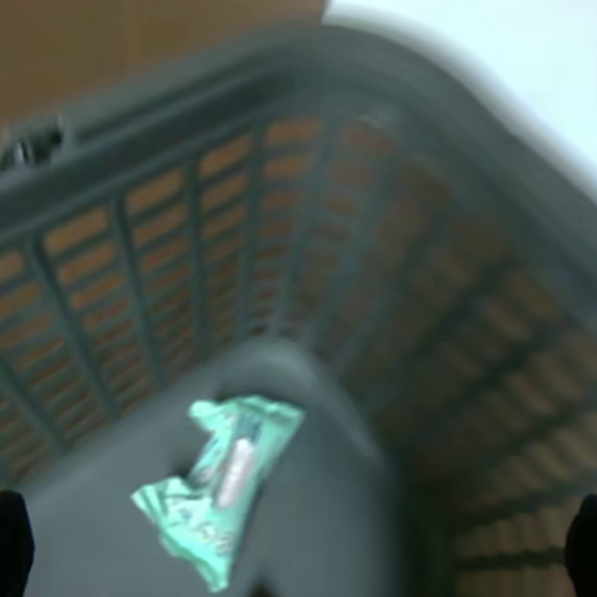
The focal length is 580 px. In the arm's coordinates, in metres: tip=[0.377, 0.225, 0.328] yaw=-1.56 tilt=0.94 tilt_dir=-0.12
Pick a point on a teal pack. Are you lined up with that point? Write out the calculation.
Teal pack: pixel (195, 507)
Where the gripper would land, going straight down: (207, 592)
Error right in the picture ≈ -0.013 m
Error up in the picture ≈ 0.046 m
Picture right, in the arm's axes = (cos(yaw), sin(yaw)) = (cos(-1.56), sin(-1.56)) = (0.011, -1.000)
Picture up, in the arm's axes = (-sin(yaw), cos(yaw)) = (1.000, 0.011)
Move = error right × picture right + error up × picture up = -0.013 × (0.011, -1.000) + 0.046 × (1.000, 0.011) = (0.046, 0.014) m
Goal = tip + move = (0.377, 0.225) + (0.046, 0.014) = (0.423, 0.239) m
Length of the move = √(0.046² + 0.014²) = 0.048 m
Lined up (within 0.02 m)? 0.048 ≥ 0.02, so no
